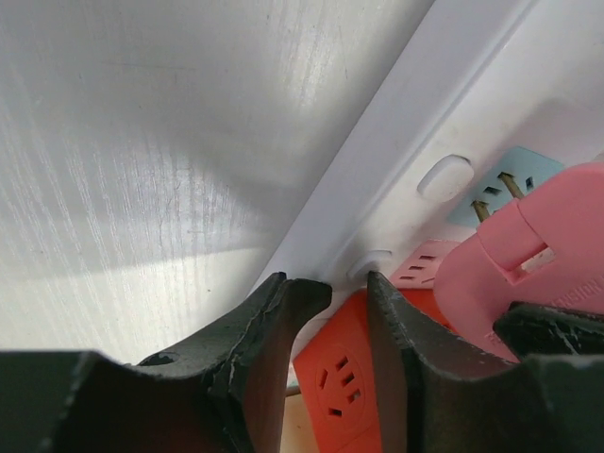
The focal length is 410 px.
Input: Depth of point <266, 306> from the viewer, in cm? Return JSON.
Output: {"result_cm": 10.6}
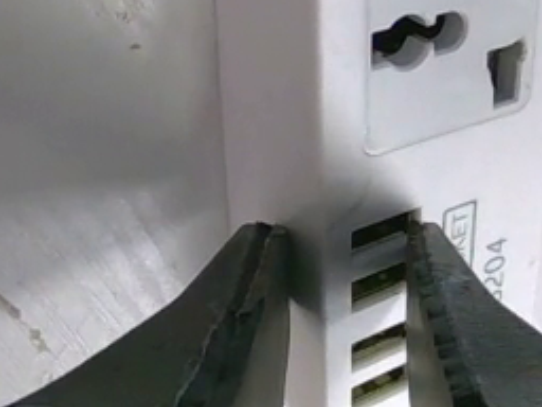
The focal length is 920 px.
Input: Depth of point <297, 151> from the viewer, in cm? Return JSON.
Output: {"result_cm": 14.4}
